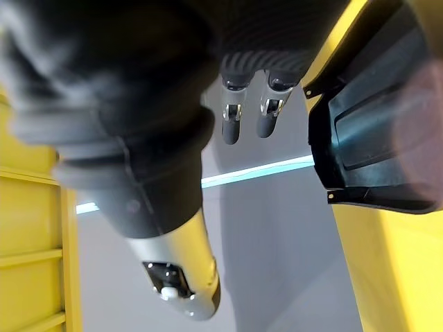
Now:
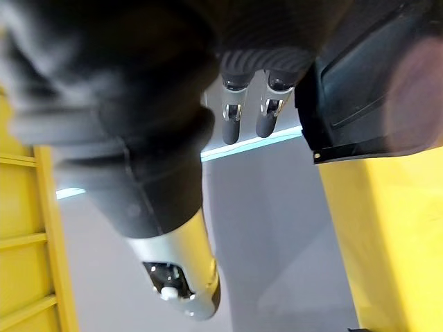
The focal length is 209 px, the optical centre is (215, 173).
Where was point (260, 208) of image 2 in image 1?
[269, 236]
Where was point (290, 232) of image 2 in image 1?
[300, 263]
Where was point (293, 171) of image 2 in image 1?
[303, 201]
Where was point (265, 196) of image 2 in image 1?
[274, 224]
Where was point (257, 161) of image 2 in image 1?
[268, 189]
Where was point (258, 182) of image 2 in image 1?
[268, 209]
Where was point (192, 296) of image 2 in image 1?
on the gripper
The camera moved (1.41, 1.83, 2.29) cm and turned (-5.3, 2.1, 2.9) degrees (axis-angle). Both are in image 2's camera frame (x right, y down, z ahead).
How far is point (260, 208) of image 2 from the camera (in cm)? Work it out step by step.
Match in image 1: (269, 236)
Lens distortion: small
Corrected for the turn = (269, 236) rotated by (5.3, -2.1, -2.9) degrees = (262, 212)
Parallax in y = 212 - 208 = 4 px, too small to triangulate
Estimated depth ≈ 71.4 cm
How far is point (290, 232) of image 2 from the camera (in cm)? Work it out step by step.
Match in image 1: (300, 263)
Lens distortion: small
Corrected for the turn = (300, 263) rotated by (5.3, -2.1, -2.9) degrees = (292, 236)
Parallax in y = 236 - 232 = 4 px, too small to triangulate
Estimated depth ≈ 68.1 cm
